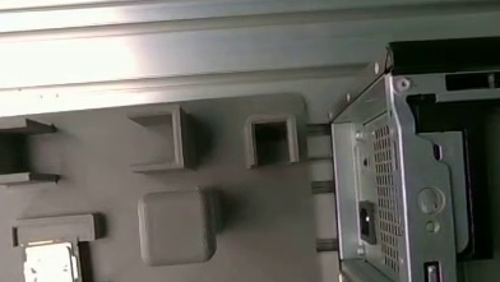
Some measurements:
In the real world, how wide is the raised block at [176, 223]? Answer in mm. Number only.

31

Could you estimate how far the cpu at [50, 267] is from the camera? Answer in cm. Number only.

32.7

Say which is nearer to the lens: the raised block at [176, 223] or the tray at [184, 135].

raised block

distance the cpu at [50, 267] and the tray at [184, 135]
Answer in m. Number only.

0.125

